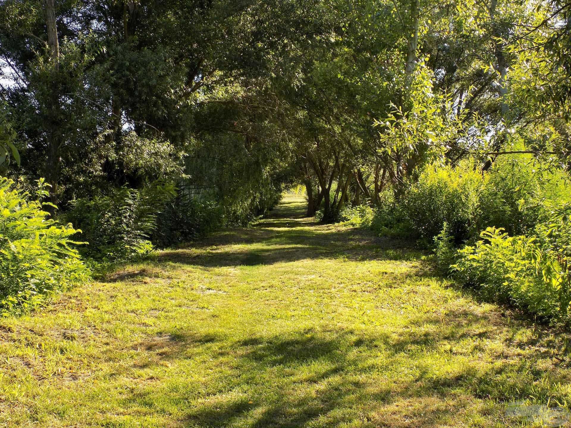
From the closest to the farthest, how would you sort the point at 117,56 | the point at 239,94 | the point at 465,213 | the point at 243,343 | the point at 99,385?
the point at 99,385
the point at 243,343
the point at 465,213
the point at 117,56
the point at 239,94

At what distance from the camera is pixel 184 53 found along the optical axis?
15289mm

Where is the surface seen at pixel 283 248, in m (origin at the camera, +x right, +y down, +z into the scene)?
(-0.06, 1.15, 14.34)

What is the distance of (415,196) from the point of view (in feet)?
41.2

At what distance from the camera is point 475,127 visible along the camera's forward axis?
5.81 meters

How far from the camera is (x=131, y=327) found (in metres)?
6.04

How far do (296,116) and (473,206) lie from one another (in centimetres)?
1287

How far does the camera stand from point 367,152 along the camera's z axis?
21609 millimetres

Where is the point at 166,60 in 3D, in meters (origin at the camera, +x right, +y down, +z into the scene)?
(-3.66, -4.74, 13.45)

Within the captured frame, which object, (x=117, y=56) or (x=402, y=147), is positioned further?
(x=117, y=56)

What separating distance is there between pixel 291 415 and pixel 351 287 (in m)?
4.65

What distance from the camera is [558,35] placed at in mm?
3697

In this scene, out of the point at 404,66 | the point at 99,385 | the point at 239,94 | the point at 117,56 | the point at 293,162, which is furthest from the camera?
the point at 293,162

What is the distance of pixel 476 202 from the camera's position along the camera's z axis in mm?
9719

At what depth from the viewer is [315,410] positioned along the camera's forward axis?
12.6ft

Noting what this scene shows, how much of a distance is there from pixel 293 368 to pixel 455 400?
169cm

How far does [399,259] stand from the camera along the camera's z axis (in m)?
10.7

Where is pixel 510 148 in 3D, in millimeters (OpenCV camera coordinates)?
(3247, -951, 6277)

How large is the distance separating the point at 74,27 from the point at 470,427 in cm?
1563

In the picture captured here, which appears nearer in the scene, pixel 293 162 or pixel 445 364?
pixel 445 364

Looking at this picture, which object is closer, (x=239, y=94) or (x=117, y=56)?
(x=117, y=56)

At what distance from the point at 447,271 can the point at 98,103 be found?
29.8ft

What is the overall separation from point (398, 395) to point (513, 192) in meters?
6.08
